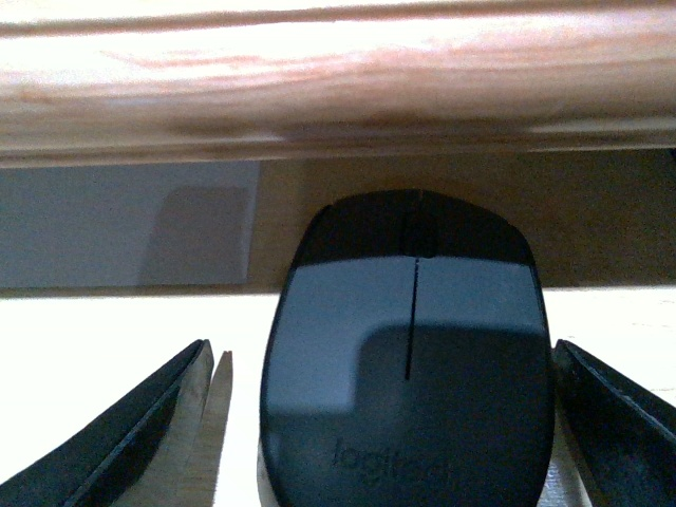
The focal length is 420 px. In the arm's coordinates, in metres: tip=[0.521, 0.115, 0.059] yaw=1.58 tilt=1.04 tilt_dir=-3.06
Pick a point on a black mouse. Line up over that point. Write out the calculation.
Black mouse: pixel (407, 350)
Where the gripper would land: (371, 352)
Error right in the picture ≈ 0.008 m
Error up in the picture ≈ -0.005 m
Picture right, in the arm's axes = (cos(yaw), sin(yaw)) = (cos(1.58), sin(1.58)) = (-0.009, 1.000)
Picture up, in the arm's axes = (-sin(yaw), cos(yaw)) = (-1.000, -0.009)
Move = error right × picture right + error up × picture up = 0.008 × (-0.009, 1.000) + (-0.005) × (-1.000, -0.009) = (0.005, 0.008) m
Target = tip + move = (0.521, 0.115) + (0.005, 0.008) = (0.526, 0.123) m
Length of the move = √(0.005² + 0.008²) = 0.009 m
Lined up before the move (within 0.02 m)? 0.009 < 0.02, so yes
